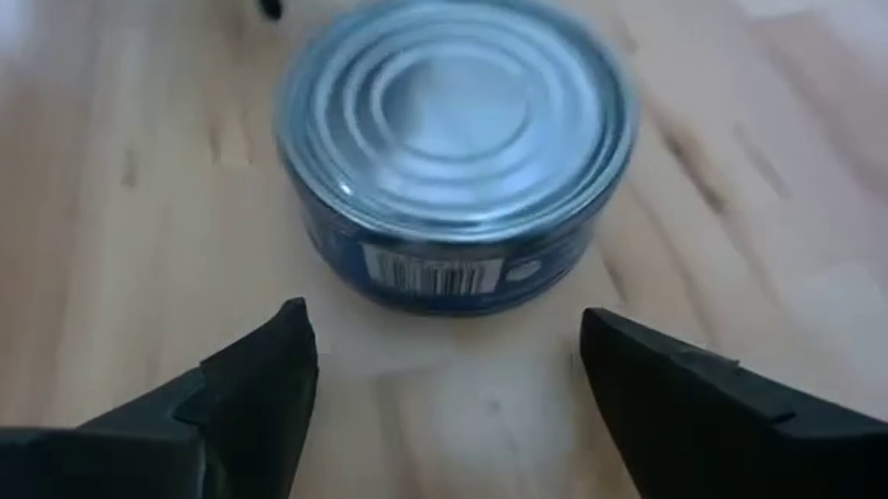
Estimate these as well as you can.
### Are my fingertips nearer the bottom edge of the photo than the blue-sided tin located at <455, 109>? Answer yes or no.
Yes.

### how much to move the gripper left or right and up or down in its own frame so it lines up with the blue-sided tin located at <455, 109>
0.1 centimetres left, 4.5 centimetres up.

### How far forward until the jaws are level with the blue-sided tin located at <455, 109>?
1.3 centimetres forward.

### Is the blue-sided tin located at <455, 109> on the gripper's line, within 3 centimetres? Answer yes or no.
No

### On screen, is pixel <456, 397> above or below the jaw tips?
Below.

